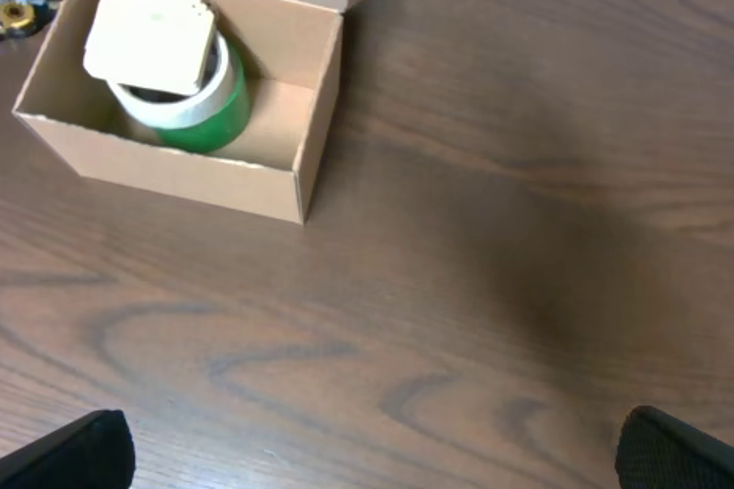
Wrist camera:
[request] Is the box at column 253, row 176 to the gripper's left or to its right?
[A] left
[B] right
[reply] [A]
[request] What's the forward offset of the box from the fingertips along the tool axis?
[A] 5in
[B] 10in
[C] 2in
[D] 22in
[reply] [B]
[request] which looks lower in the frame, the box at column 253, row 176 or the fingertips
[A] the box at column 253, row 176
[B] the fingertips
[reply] [B]
